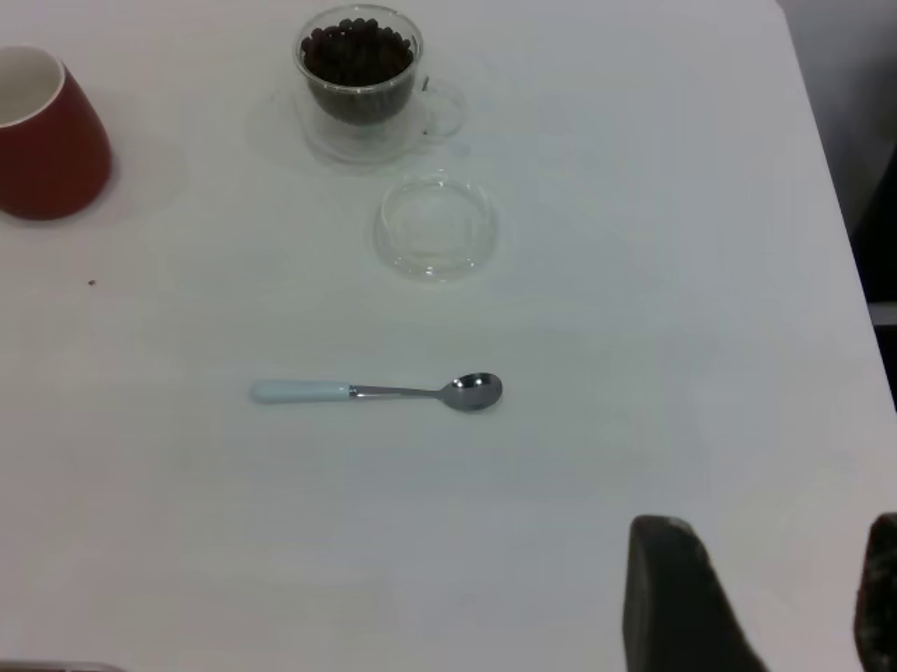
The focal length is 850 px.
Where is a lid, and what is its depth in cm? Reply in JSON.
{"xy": [435, 231], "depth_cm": 58.6}
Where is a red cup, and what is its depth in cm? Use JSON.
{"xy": [53, 143], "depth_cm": 54.3}
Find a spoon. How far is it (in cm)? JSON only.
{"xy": [478, 391], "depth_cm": 51.4}
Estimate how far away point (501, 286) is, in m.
0.563
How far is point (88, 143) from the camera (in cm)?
56.9
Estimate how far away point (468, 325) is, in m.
0.547
